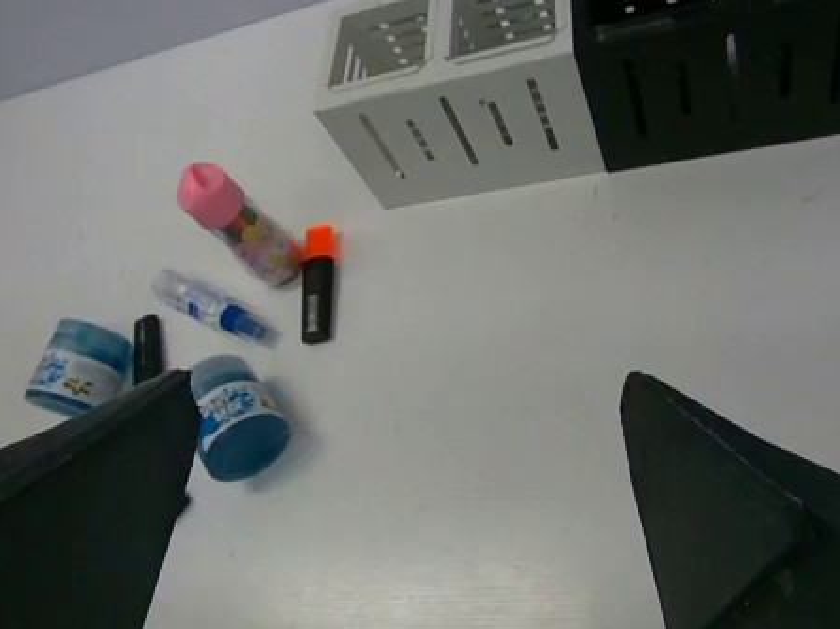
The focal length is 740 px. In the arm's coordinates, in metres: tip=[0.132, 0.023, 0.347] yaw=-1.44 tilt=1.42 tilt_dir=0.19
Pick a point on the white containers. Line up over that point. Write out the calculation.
White containers: at (457, 84)
Going straight down, the gripper lands at: (649, 611)
Gap right in the picture ≈ -0.063 m
Gap up in the picture ≈ 0.316 m
Picture right, in the arm's axes = (cos(yaw), sin(yaw)) = (cos(-1.44), sin(-1.44)) = (0.130, -0.991)
Picture up, in the arm's axes = (-sin(yaw), cos(yaw)) = (0.991, 0.130)
Move = gap right * picture right + gap up * picture up = -0.063 * (0.130, -0.991) + 0.316 * (0.991, 0.130) = (0.305, 0.104) m
New position = tip + move = (0.132, 0.023) + (0.305, 0.104) = (0.437, 0.127) m
Distance to move = sqrt(0.305^2 + 0.104^2) = 0.322 m
Already lined up (within 0.02 m)? 0.322 >= 0.02, so no
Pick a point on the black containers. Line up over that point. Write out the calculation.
Black containers: at (740, 8)
Going straight down, the gripper lands at: (649, 611)
Gap right in the picture ≈ 0.115 m
Gap up in the picture ≈ 0.305 m
Picture right, in the arm's axes = (cos(yaw), sin(yaw)) = (cos(-1.44), sin(-1.44)) = (0.130, -0.991)
Picture up, in the arm's axes = (-sin(yaw), cos(yaw)) = (0.991, 0.130)
Move = gap right * picture right + gap up * picture up = 0.115 * (0.130, -0.991) + 0.305 * (0.991, 0.130) = (0.317, -0.074) m
New position = tip + move = (0.132, 0.023) + (0.317, -0.074) = (0.449, -0.051) m
Distance to move = sqrt(0.317^2 + (-0.074)^2) = 0.326 m
Already lined up (within 0.02 m)? 0.326 >= 0.02, so no
